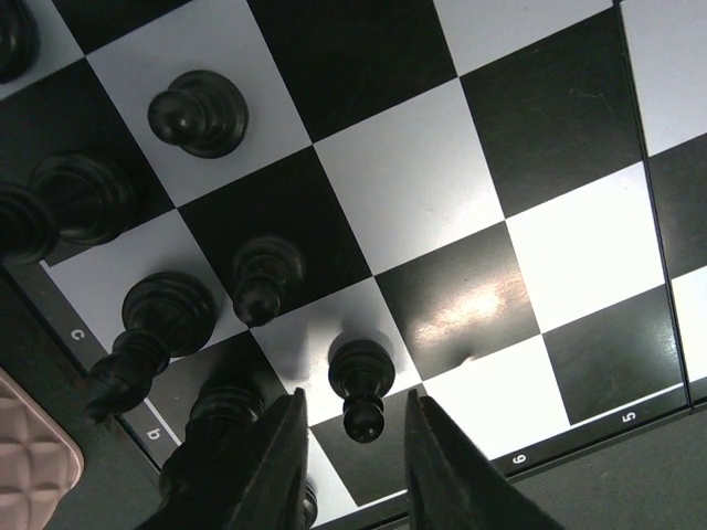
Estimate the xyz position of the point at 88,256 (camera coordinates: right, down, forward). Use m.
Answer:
(-0.058, -0.002, 0.093)

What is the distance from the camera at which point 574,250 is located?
0.323 feet

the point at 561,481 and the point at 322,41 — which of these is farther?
the point at 561,481

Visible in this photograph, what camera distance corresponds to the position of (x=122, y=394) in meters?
0.068

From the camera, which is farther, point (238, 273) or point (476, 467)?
point (238, 273)

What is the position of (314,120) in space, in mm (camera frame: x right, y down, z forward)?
(-8, -29, 86)

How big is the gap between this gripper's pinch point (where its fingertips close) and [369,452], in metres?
0.026

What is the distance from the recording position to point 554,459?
0.120 meters

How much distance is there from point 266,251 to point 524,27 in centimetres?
6.6

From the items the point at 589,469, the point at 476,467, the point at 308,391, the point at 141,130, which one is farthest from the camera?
the point at 589,469

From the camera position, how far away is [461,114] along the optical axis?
8.7 centimetres

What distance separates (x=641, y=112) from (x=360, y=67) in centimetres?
5.9

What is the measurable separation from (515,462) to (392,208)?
0.266 ft

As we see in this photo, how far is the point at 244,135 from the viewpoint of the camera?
85 millimetres

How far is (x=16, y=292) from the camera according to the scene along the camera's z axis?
95 millimetres

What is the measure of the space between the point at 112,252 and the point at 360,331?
0.189ft

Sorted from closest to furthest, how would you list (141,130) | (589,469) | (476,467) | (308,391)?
(476,467), (141,130), (308,391), (589,469)

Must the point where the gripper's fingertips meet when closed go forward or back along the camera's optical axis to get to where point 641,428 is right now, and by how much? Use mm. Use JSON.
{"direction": "forward", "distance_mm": 23}

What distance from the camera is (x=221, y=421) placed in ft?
0.319

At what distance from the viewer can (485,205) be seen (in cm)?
9.4

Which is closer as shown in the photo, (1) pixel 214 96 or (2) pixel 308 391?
(1) pixel 214 96

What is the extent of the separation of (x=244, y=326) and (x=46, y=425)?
0.071 metres

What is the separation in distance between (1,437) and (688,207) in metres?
0.169

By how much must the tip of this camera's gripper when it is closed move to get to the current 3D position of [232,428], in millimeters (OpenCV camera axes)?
(-28, 3, 1)

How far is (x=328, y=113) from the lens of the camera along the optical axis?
0.280 ft

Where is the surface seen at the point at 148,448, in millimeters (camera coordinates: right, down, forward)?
(-54, 47, 112)

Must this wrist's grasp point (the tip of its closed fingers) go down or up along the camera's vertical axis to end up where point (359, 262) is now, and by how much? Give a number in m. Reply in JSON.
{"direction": "up", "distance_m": 0.034}
